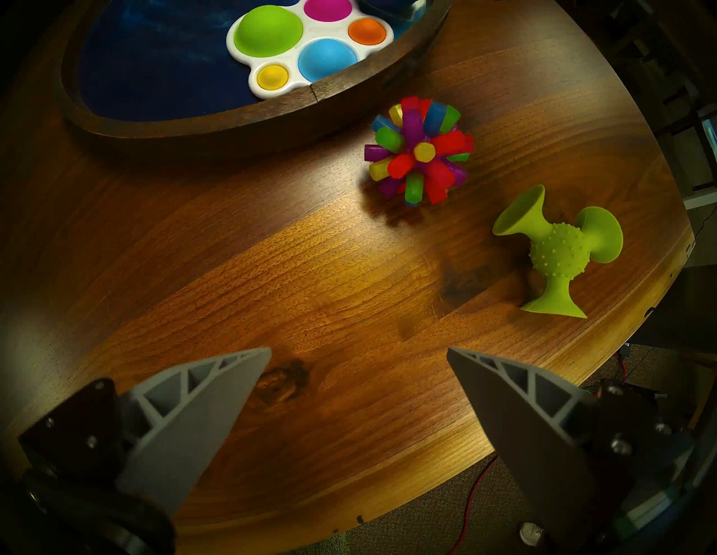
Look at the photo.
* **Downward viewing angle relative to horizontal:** 84°
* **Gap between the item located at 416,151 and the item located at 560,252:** 0.048 metres
